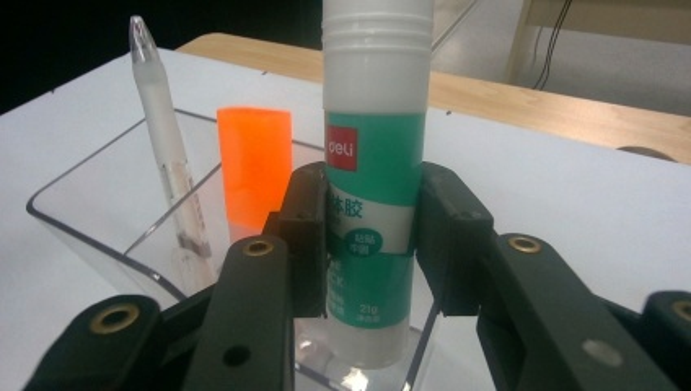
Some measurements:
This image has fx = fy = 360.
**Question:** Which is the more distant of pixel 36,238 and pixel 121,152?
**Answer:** pixel 36,238

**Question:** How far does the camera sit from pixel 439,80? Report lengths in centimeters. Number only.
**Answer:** 38.1

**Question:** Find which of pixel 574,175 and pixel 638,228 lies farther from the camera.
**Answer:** pixel 574,175

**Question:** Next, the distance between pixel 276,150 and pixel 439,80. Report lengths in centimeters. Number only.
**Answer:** 31.5

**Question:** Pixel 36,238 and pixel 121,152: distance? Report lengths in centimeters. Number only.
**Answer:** 16.6

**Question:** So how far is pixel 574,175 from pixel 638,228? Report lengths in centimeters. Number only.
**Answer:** 5.1

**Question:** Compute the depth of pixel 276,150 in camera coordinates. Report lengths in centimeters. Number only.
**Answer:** 11.4

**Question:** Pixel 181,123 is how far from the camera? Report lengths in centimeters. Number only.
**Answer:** 14.3

